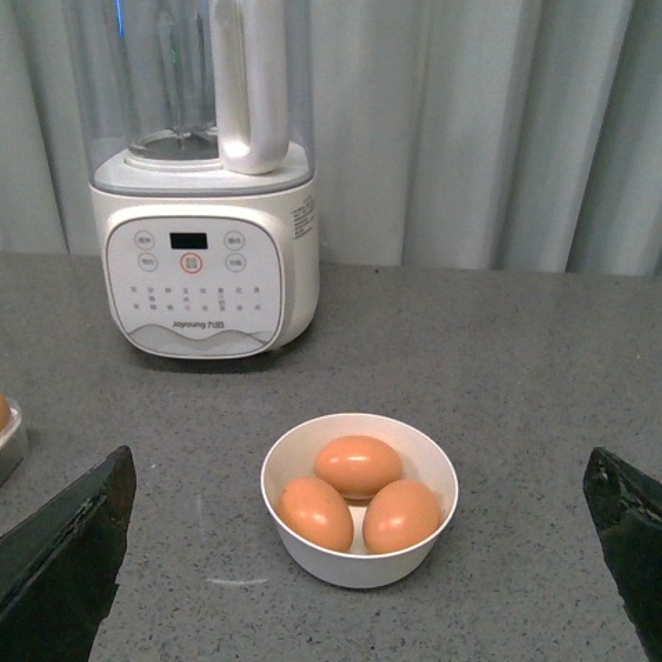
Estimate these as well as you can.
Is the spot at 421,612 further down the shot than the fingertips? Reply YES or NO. YES.
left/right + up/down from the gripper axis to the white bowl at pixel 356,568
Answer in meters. Right 0.020 m, then down 0.189 m.
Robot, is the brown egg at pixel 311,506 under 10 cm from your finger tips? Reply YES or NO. NO.
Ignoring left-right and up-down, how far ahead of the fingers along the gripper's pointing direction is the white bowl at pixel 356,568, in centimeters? 12.0 cm.
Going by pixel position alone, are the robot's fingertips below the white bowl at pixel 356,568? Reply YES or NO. NO.
